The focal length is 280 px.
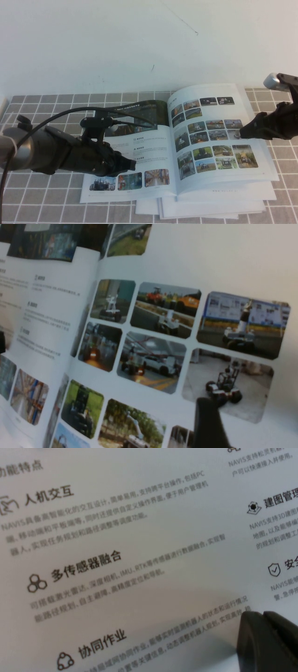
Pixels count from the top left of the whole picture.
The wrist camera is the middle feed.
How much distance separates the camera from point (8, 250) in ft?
1.024

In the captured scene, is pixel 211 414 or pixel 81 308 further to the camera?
pixel 81 308

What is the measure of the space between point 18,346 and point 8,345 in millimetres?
16

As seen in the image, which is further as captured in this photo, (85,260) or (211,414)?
(85,260)

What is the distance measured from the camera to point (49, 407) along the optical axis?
0.807ft

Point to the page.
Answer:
[214, 261]

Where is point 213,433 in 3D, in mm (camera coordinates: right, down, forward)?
(21, 28, 86)

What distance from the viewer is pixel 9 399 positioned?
11.08 inches

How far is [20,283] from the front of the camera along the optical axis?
0.968 feet

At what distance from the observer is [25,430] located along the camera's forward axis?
262 millimetres

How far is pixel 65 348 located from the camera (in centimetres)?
24.8

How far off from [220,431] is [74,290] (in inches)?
7.99

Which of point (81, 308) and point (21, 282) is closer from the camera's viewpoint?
point (81, 308)

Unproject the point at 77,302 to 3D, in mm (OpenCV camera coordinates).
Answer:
(-61, -34, 252)

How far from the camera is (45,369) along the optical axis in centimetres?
25.7

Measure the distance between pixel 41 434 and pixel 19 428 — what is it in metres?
0.033

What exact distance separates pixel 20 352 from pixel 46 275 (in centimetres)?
8.1

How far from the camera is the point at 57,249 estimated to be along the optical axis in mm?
273
